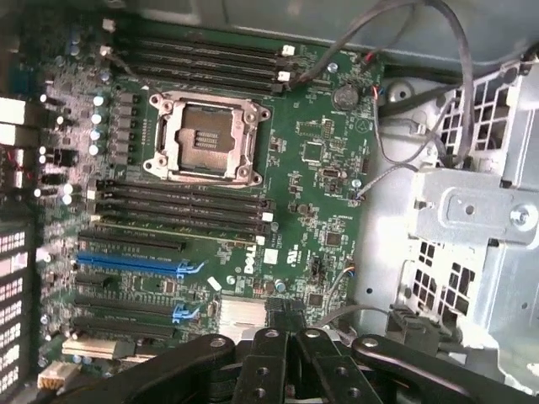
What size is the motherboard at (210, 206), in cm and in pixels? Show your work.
True size ≈ 28.4 cm
Endpoints: (37, 184), (357, 226)
Size in the image = √((357 - 37)² + (226 - 184)²) = 323 px
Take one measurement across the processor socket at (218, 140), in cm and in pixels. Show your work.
True size ≈ 8.4 cm
Endpoints: (156, 134), (254, 145)
Size in the image = √((254 - 156)² + (145 - 134)²) = 99 px
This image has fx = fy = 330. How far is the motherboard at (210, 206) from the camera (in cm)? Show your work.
Depth = focal length · true size / size in the image = 330 · 28.4 / 323 = 29.0 cm
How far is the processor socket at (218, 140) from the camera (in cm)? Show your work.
Depth = focal length · true size / size in the image = 330 · 8.4 / 99 = 28.0 cm
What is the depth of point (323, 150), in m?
0.289
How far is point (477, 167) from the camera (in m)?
0.238
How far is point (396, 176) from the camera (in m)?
0.308
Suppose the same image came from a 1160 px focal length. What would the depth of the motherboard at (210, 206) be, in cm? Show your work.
Depth = focal length · true size / size in the image = 1160 · 28.4 / 323 = 102.0 cm
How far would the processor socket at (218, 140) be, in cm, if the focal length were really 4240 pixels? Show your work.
Depth = focal length · true size / size in the image = 4240 · 8.4 / 99 = 359.8 cm
